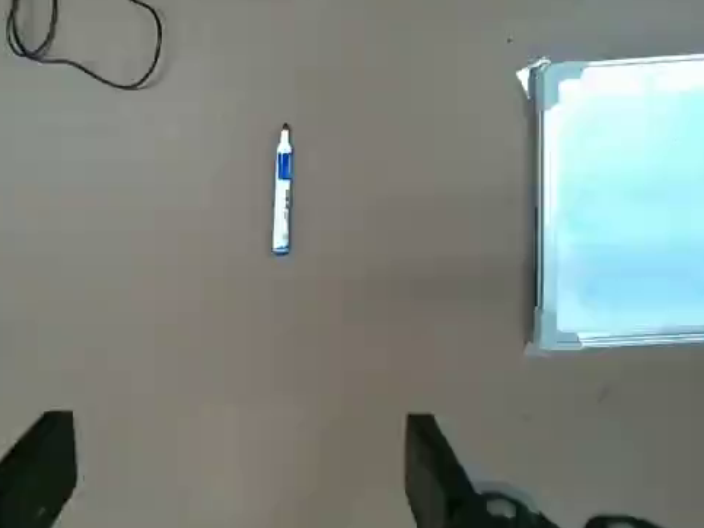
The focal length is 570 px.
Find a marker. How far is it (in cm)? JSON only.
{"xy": [286, 153], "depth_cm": 58.9}
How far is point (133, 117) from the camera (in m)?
0.595
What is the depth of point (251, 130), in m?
0.591
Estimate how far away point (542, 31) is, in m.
0.561
